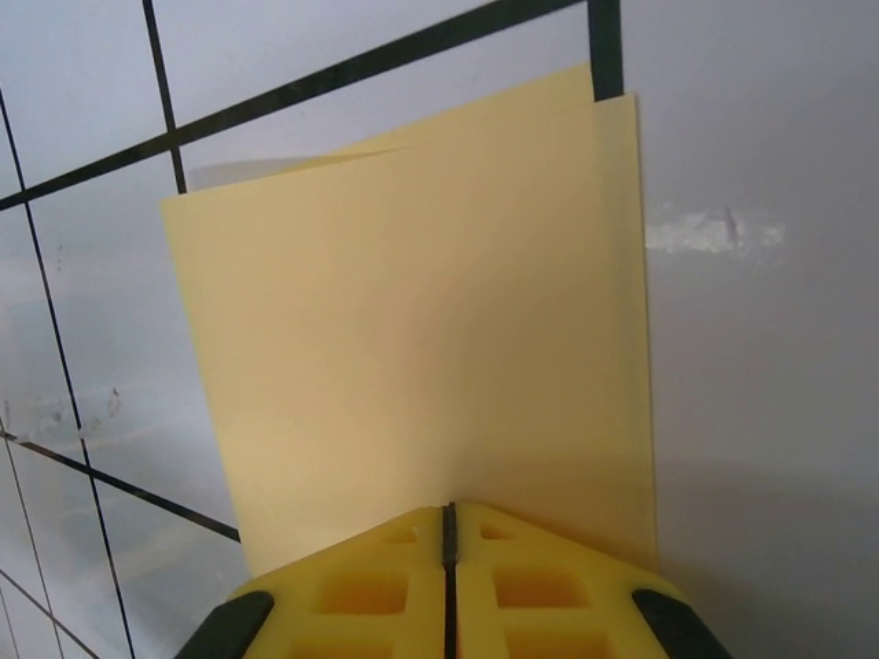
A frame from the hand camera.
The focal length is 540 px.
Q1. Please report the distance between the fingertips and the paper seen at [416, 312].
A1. 3.9 cm

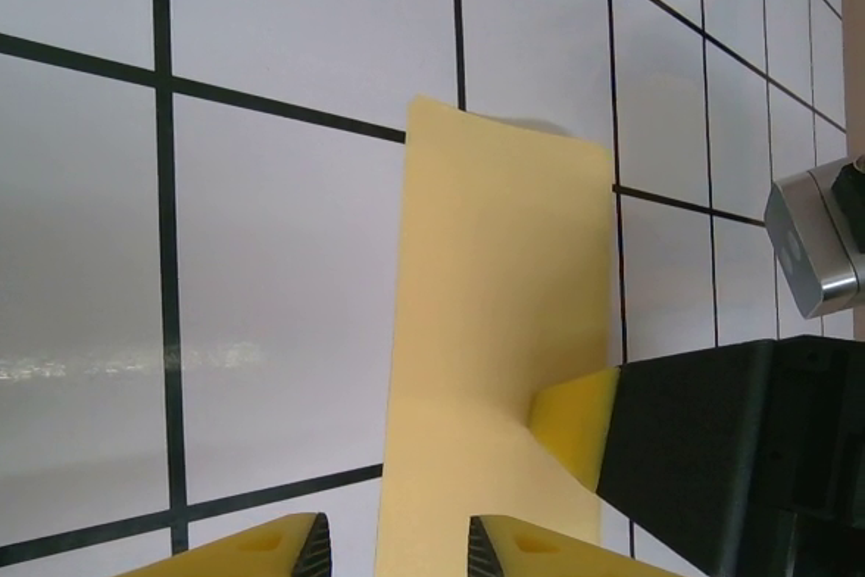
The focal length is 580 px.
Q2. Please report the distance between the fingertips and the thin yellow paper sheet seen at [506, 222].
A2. 14.2 cm

